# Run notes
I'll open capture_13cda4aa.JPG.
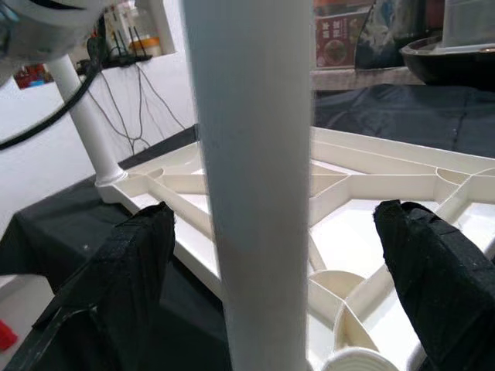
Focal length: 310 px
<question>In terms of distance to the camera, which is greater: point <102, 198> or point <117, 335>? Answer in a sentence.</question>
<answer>For point <102, 198> versus point <117, 335>, the deeper object is point <102, 198>.</answer>
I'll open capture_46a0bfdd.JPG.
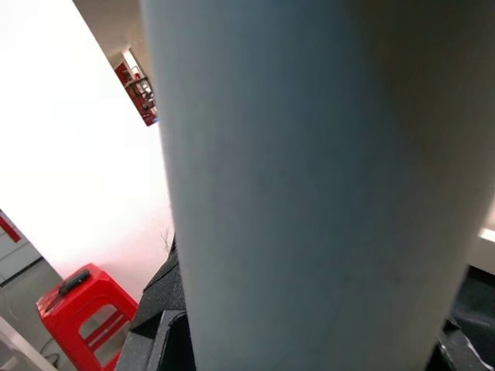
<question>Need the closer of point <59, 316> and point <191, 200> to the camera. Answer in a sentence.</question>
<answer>In the depth comparison of point <59, 316> and point <191, 200>, the closer one is point <191, 200>.</answer>
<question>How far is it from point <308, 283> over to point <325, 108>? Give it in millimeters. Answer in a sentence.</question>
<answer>The real-world distance between point <308, 283> and point <325, 108> is approximately 29 millimetres.</answer>
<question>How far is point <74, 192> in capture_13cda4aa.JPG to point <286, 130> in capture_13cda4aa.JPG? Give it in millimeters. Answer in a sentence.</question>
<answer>As the crow flies, point <74, 192> in capture_13cda4aa.JPG to point <286, 130> in capture_13cda4aa.JPG is 607 millimetres.</answer>
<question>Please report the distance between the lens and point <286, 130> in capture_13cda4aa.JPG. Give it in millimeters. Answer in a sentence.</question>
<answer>From where the picture was taken, point <286, 130> in capture_13cda4aa.JPG is about 89 millimetres away.</answer>
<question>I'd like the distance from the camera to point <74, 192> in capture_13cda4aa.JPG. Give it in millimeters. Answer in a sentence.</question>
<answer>From where the picture was taken, point <74, 192> in capture_13cda4aa.JPG is about 594 millimetres away.</answer>
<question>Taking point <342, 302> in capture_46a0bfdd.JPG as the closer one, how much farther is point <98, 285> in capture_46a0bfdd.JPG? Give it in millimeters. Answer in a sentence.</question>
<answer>The depth of point <98, 285> in capture_46a0bfdd.JPG exceeds that of point <342, 302> in capture_46a0bfdd.JPG by 1037 millimetres.</answer>
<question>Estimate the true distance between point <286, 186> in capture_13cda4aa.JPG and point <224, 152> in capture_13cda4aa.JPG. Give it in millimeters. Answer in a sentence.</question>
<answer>The distance from point <286, 186> in capture_13cda4aa.JPG to point <224, 152> in capture_13cda4aa.JPG is 21 millimetres.</answer>
